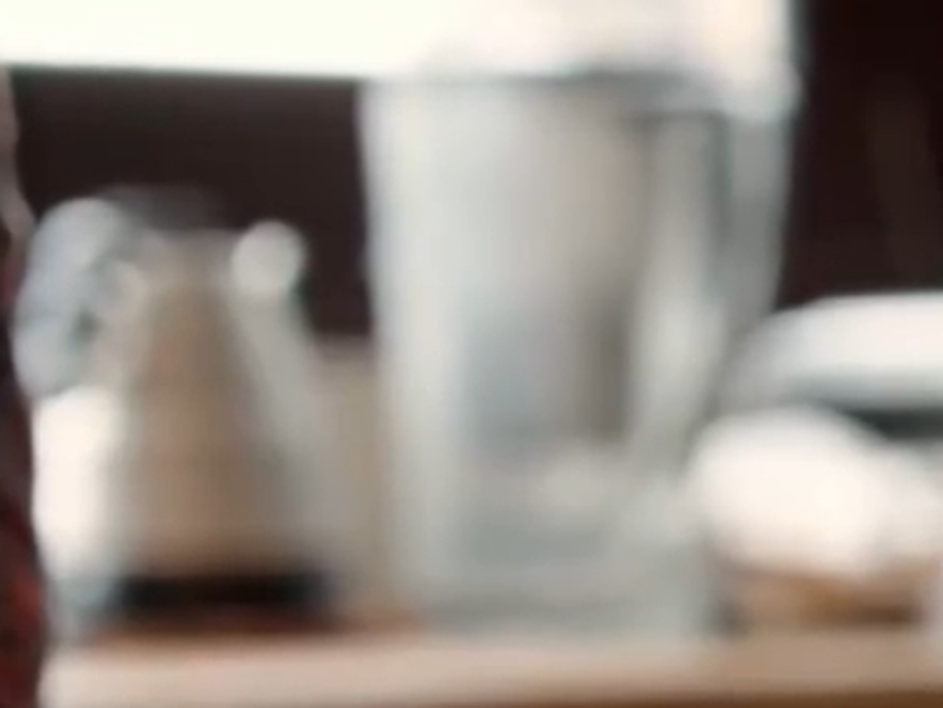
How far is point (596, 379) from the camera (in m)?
2.971
